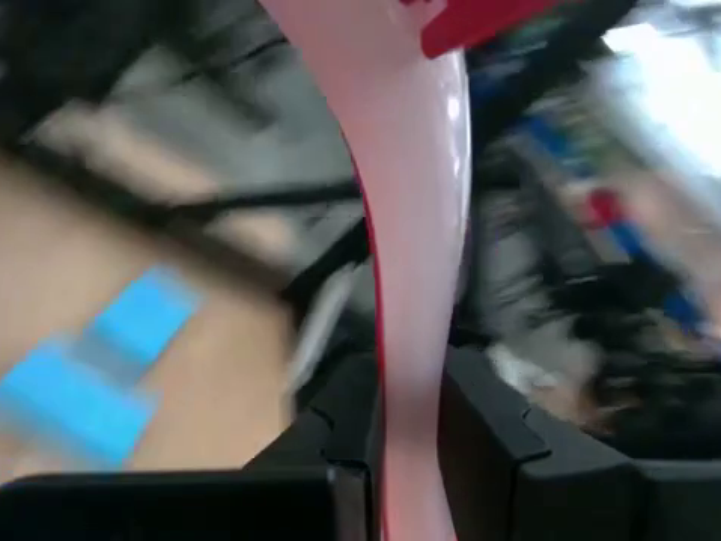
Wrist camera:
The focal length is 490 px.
- I'd like to know which is nearer the camera: point (458, 92) or point (145, 187).
[A] point (458, 92) [B] point (145, 187)
- [A] point (458, 92)
- What's the z-distance of point (456, 487) from the camera?
[A] 166 millimetres [B] 118 millimetres [C] 84 millimetres
- [C] 84 millimetres
- What depth would a depth sensor at the camera report for point (471, 520)?
[A] 270 millimetres [B] 77 millimetres [C] 144 millimetres
- [B] 77 millimetres
- distance from camera to point (440, 372)?
[A] 229 millimetres [B] 145 millimetres [C] 91 millimetres
- [C] 91 millimetres
- What's the depth of point (362, 252) in this frame?
[A] 2546 millimetres [B] 1216 millimetres [C] 581 millimetres
- [C] 581 millimetres
